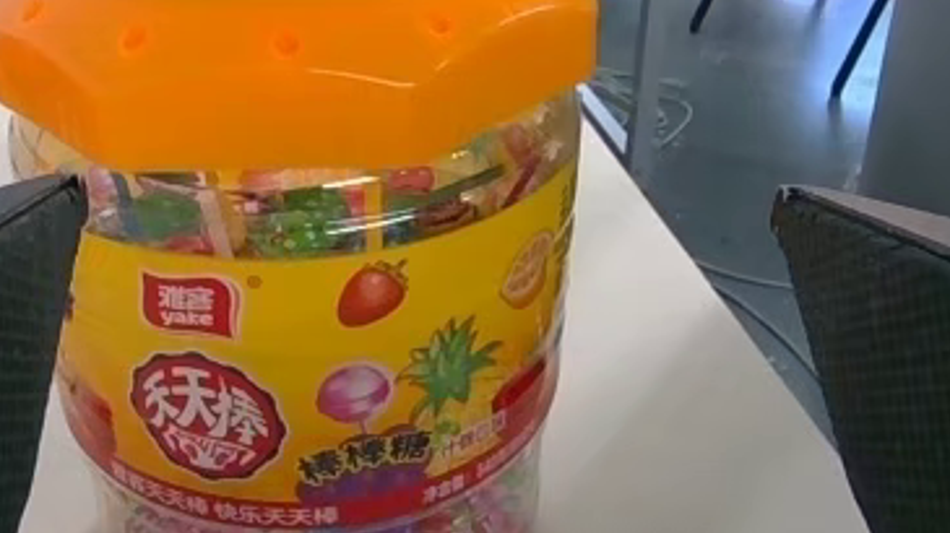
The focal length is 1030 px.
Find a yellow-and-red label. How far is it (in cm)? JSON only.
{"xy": [334, 391], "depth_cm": 20.2}
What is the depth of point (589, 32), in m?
0.210
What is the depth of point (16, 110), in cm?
21.1
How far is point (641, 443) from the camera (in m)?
0.330
